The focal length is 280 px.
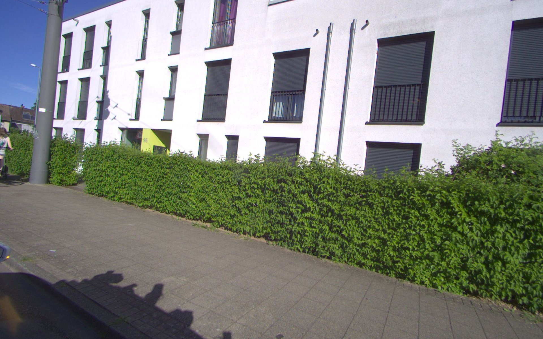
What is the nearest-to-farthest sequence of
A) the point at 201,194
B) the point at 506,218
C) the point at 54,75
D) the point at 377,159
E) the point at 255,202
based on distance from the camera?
the point at 506,218 < the point at 255,202 < the point at 201,194 < the point at 377,159 < the point at 54,75

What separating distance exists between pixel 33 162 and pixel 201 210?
29.6 feet

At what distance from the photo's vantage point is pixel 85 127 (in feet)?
51.8

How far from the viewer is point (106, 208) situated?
709 centimetres

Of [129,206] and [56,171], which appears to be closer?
[129,206]

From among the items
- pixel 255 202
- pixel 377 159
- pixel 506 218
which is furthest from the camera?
pixel 377 159

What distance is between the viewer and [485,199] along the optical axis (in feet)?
11.9

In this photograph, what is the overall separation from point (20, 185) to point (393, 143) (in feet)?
39.1

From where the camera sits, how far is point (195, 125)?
11.5 meters

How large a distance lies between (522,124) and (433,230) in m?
4.42

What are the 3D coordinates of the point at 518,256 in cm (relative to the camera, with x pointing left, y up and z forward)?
(-309, -96, 351)

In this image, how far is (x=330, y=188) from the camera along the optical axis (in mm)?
4730

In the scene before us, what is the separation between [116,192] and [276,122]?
538cm

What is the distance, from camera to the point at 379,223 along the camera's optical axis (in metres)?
4.38

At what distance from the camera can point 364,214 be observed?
176 inches

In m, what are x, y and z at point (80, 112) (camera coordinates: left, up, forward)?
(11.35, 3.71, 16.49)

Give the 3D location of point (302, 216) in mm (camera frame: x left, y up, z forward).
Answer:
(-542, -690, 5040)

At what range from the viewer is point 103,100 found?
15.5 metres

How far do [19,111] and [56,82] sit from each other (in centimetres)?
6707

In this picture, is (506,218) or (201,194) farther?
(201,194)

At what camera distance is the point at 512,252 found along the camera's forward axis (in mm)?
3550

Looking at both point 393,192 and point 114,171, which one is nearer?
point 393,192

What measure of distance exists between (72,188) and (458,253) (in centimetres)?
1133
